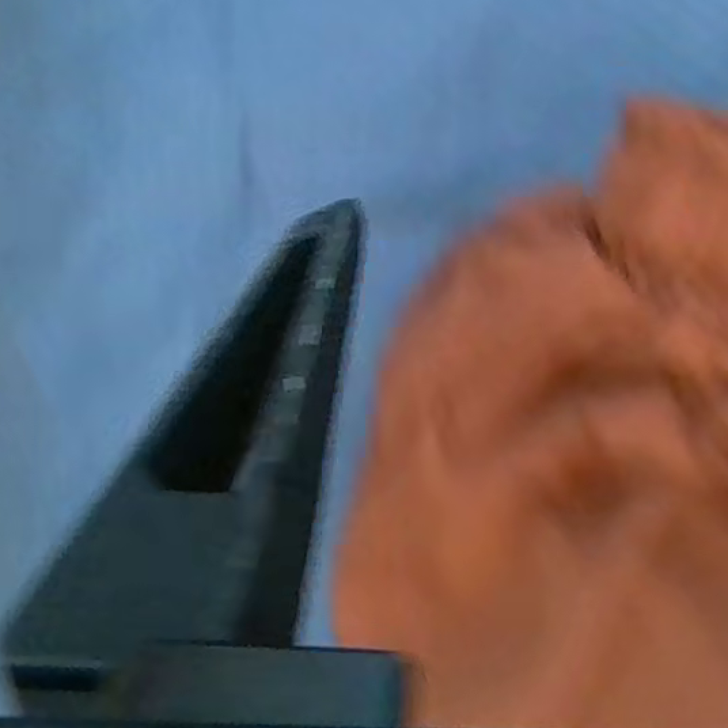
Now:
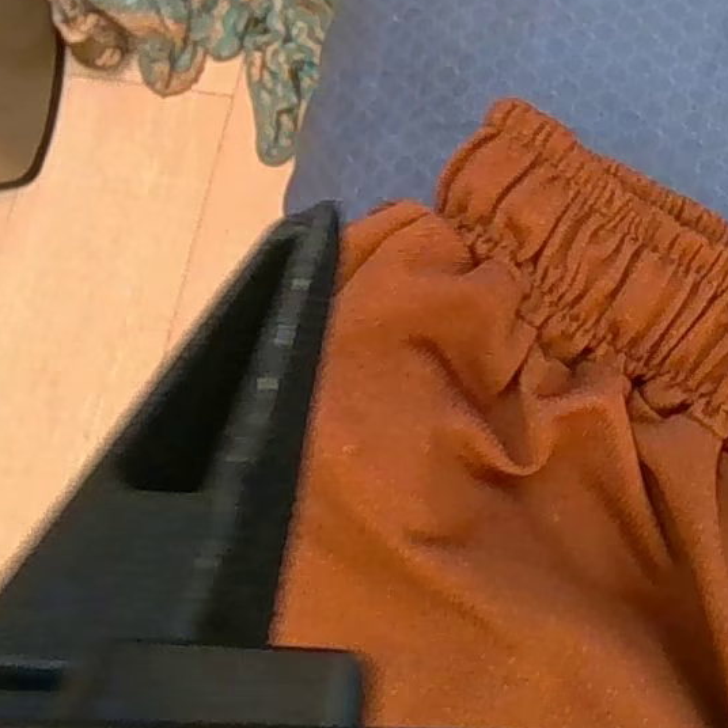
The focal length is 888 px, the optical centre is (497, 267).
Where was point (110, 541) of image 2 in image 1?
on the gripper
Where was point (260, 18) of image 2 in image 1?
out of view
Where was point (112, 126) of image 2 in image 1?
out of view
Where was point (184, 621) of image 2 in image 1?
on the gripper
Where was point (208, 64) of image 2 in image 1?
out of view
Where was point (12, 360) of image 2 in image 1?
out of view
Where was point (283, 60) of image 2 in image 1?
out of view
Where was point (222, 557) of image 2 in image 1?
on the gripper
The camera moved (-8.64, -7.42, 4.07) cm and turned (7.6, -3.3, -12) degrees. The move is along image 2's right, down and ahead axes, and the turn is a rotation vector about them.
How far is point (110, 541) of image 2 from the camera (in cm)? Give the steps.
Same point in image 1: it moves with the camera, so can't triangulate
Depth ≈ 7.1 cm
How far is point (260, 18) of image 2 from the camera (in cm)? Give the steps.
Same point in image 1: out of view, so can't triangulate
Depth ≈ 92.7 cm
